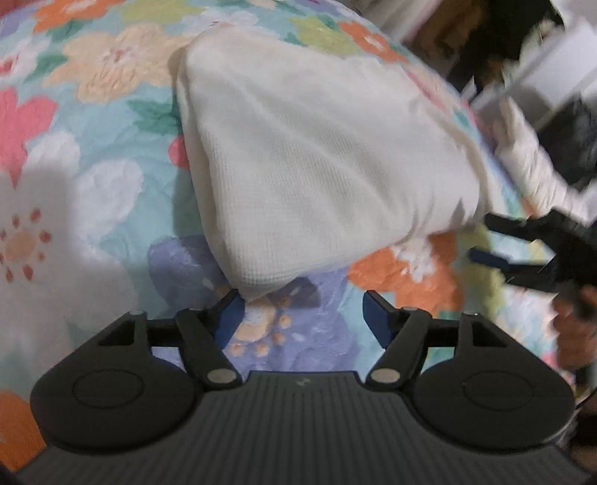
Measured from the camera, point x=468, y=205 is 240mm away.
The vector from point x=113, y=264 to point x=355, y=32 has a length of 595mm.
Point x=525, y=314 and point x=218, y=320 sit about 438mm from each other.
